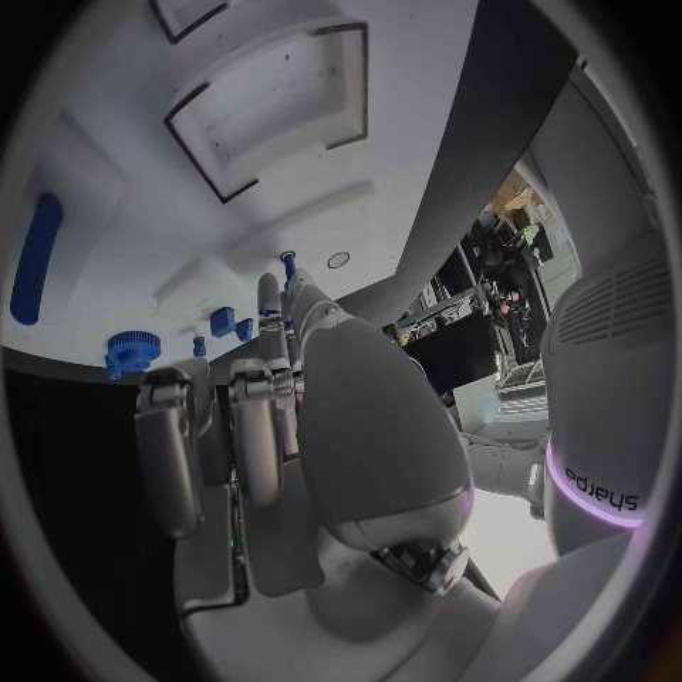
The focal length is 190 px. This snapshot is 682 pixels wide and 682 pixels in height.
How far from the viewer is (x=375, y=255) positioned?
19.8 centimetres

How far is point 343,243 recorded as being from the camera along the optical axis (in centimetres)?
15.7

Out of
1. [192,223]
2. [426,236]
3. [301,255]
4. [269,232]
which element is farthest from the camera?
[426,236]

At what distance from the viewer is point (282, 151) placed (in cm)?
6.1

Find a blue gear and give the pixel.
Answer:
[135,348]

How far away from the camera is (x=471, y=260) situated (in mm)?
1067

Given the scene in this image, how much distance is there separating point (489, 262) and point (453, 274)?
4.381 ft

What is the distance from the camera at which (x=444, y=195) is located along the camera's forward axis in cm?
14.7

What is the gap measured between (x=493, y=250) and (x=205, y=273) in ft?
9.647

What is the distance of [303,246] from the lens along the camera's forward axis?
0.455ft

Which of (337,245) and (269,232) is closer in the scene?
(269,232)

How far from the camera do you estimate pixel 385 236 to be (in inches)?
6.81

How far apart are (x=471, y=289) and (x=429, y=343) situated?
1.378 feet

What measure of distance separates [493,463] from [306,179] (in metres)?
0.526

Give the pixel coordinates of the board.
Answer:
(128,186)

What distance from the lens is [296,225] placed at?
0.117m

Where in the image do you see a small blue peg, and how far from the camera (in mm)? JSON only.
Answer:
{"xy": [289, 263], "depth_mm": 135}

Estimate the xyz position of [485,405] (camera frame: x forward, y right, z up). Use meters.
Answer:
(2.731, 2.683, -0.937)

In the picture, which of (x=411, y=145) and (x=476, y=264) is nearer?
(x=411, y=145)

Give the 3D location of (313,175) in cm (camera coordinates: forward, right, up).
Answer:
(9.1, -1.3, 7.4)
